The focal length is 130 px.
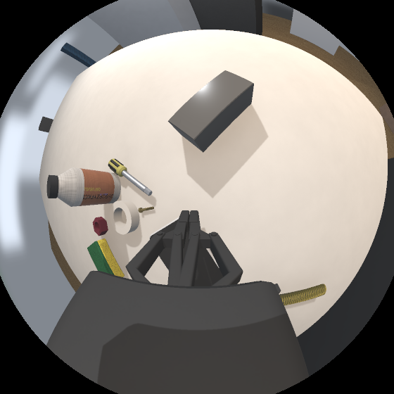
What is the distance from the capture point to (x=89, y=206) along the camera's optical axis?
23.2 centimetres

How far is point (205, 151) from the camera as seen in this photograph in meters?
0.160

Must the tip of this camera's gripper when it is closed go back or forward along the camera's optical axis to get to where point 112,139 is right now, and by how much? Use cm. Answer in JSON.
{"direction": "forward", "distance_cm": 5.7}

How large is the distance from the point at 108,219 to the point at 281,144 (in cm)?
30.6

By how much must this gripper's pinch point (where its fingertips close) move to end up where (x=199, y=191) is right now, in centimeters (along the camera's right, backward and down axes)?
(1.1, -1.4, -2.7)

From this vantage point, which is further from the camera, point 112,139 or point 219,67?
point 112,139

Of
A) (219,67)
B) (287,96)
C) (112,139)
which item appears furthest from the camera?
(112,139)

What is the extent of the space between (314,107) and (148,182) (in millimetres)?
286

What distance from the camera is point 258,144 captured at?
0.465 ft

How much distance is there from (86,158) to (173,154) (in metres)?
0.251

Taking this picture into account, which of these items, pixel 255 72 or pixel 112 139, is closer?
pixel 255 72

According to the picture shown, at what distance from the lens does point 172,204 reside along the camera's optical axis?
6.82 inches

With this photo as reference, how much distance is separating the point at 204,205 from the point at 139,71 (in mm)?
354

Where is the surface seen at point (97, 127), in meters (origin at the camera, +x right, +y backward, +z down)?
(-0.244, -0.226, -0.170)

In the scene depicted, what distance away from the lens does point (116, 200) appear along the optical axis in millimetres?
200

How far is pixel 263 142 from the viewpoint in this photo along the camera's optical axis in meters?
0.140

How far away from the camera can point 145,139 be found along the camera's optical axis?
18.4 centimetres

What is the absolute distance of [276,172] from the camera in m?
0.137

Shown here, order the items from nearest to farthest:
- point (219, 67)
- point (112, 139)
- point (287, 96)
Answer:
point (287, 96) → point (219, 67) → point (112, 139)

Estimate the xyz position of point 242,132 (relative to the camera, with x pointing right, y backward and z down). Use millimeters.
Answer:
(57, -146, -82)

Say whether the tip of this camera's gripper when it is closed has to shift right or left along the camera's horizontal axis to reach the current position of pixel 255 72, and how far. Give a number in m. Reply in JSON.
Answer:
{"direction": "right", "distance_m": 0.105}

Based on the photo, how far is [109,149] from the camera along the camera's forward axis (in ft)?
0.683

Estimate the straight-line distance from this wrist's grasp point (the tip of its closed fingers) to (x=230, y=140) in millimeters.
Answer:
104

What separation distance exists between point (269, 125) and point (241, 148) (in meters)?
0.055

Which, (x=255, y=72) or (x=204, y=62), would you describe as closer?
(x=255, y=72)

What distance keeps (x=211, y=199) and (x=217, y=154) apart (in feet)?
0.185

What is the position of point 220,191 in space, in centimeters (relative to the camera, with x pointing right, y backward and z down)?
(2.8, -15.6, -0.7)
